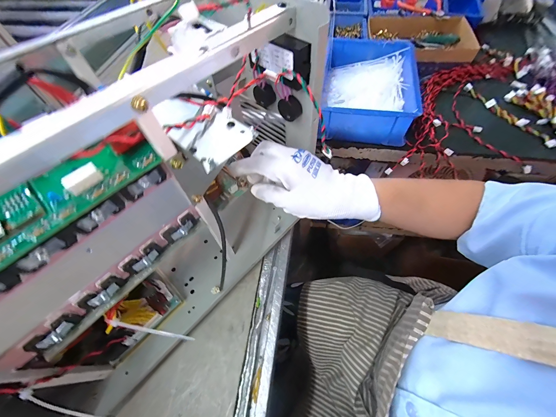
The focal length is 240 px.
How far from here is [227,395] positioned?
0.313 meters

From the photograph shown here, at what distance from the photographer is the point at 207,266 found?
38.5 centimetres

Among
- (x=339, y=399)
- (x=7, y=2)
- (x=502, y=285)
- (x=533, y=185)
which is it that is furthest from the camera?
(x=7, y=2)

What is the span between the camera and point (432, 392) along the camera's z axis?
8.42 inches

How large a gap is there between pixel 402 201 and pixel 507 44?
2.922 ft

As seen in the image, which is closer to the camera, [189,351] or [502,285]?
[502,285]

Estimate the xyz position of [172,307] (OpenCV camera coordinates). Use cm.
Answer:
(-15.2, 14.2, 33.9)

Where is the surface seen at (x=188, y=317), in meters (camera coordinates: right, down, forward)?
(-0.132, 0.160, 0.346)

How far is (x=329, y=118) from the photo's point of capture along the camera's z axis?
47.4 cm

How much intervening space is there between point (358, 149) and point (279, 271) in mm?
323

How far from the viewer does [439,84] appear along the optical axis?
1.921 feet

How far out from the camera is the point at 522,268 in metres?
0.199

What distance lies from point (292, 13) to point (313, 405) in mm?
672

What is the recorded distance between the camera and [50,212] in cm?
15.8

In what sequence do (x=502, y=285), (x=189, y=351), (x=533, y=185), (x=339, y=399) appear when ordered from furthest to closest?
(x=339, y=399)
(x=189, y=351)
(x=533, y=185)
(x=502, y=285)

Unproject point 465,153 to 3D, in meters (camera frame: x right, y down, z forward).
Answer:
(0.399, -0.117, 0.501)

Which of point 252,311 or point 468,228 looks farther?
point 252,311

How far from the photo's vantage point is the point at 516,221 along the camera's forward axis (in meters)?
0.233

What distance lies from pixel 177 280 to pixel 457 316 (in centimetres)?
36.6

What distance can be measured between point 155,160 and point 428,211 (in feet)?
0.993

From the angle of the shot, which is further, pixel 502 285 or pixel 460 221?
pixel 460 221

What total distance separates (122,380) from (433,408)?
36.4cm

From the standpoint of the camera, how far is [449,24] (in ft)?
2.141
